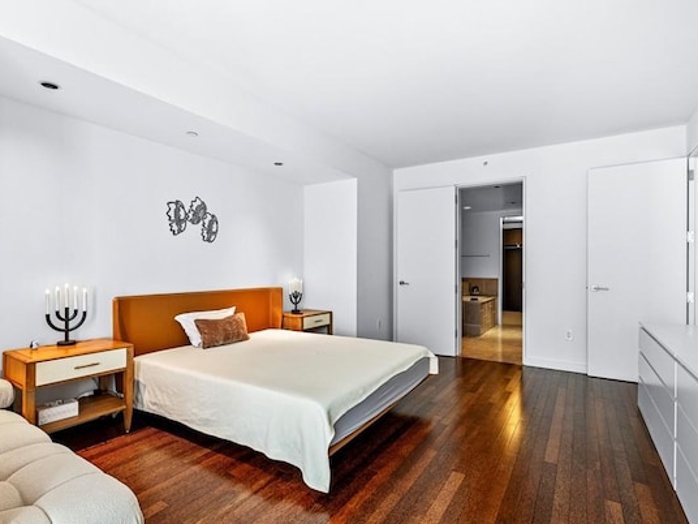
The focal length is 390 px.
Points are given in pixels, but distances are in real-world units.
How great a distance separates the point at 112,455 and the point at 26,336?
3.41ft

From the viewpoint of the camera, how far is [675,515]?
1952 millimetres

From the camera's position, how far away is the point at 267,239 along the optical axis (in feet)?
15.3

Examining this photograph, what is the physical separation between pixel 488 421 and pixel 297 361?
5.18 feet

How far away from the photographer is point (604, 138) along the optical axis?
441cm

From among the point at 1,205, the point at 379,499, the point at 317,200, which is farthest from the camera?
the point at 317,200

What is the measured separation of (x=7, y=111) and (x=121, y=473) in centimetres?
247

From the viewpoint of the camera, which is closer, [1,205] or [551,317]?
[1,205]

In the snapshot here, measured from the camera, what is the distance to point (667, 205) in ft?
13.1

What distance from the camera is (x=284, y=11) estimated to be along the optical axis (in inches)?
86.5

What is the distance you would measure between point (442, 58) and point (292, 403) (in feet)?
7.99

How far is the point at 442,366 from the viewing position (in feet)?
15.6

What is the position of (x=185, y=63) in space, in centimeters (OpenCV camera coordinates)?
(-114, -138, 269)

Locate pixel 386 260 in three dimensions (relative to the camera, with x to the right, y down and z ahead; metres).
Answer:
(0.52, -0.03, 5.64)

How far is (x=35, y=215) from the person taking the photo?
2.69 m

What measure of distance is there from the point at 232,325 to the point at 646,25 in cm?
366

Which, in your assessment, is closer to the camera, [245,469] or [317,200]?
[245,469]

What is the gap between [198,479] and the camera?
7.29 ft

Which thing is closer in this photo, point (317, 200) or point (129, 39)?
point (129, 39)

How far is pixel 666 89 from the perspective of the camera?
324 centimetres

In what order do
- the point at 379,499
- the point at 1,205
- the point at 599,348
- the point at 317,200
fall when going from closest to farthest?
the point at 379,499 → the point at 1,205 → the point at 599,348 → the point at 317,200

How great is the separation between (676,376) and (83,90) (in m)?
3.84

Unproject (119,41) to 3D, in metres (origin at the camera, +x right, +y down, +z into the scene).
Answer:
(-1.37, -1.31, 2.29)
